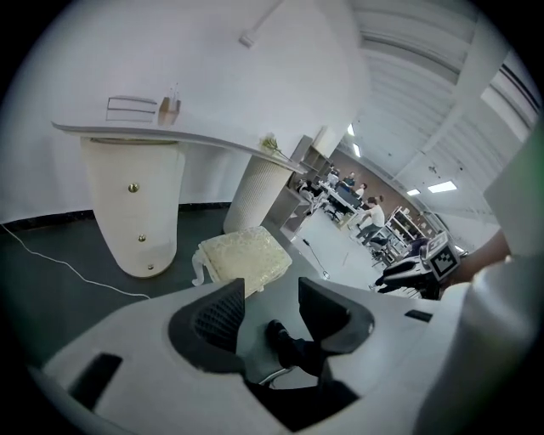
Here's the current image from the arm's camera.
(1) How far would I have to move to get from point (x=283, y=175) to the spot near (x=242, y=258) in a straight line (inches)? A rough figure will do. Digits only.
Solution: 22
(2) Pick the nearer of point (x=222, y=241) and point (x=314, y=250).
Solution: point (x=222, y=241)
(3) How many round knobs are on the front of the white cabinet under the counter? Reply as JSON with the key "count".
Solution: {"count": 3}
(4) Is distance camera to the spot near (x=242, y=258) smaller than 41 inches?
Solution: Yep.
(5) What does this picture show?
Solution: A fisheye view past a gripper's dark jaws shows a white dressing table with a cushioned seat in front of it, and people working in a large open room in the background.
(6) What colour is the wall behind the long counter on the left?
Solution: The wall is white.
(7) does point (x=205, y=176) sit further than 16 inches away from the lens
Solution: Yep.
